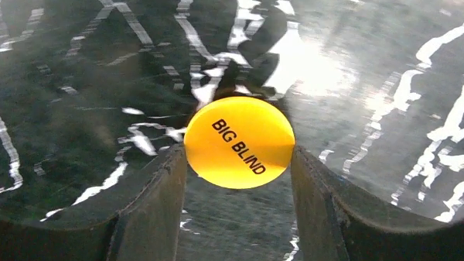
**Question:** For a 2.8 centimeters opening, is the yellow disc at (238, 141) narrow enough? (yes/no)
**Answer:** no

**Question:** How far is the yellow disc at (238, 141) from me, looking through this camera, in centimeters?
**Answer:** The yellow disc at (238, 141) sits about 14.2 centimeters away.

